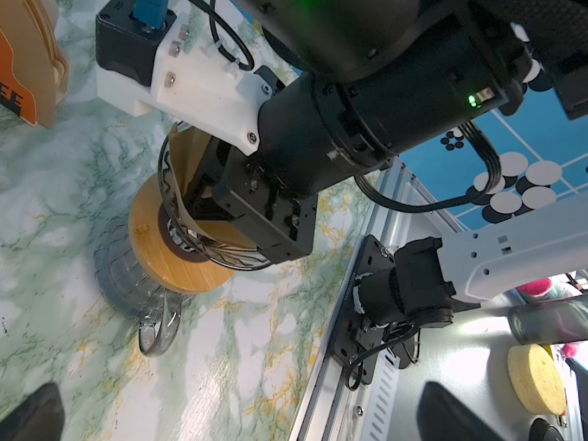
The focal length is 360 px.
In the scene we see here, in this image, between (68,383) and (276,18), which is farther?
(68,383)

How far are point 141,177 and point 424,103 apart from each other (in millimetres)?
324

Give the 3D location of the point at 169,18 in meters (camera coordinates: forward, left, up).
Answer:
(0.165, 0.061, 0.093)

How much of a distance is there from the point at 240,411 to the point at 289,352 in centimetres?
8.7

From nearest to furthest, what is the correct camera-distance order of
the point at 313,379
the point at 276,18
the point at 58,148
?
the point at 276,18 → the point at 58,148 → the point at 313,379

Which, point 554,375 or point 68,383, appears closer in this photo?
point 68,383

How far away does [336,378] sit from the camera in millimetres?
470

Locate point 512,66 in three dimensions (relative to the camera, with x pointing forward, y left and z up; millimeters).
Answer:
(153, -83, 56)

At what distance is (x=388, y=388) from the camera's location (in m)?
0.518

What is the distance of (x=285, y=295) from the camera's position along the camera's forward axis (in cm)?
46.2

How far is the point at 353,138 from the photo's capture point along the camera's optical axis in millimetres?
165

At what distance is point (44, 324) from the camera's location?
11.26 inches

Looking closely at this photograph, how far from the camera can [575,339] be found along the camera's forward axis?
71.8 centimetres

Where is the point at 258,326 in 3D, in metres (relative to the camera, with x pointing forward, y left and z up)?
(0.423, 0.042, -0.110)

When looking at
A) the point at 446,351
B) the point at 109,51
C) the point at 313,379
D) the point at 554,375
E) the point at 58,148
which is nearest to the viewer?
the point at 109,51

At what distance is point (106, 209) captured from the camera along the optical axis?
13.78 inches

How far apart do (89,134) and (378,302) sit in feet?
1.293

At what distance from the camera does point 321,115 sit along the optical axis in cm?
16.7

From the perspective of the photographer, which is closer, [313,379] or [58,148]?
[58,148]

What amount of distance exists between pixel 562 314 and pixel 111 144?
30.17 inches

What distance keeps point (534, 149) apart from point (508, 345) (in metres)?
0.331

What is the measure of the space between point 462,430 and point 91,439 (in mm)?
307

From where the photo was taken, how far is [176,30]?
16.6 cm
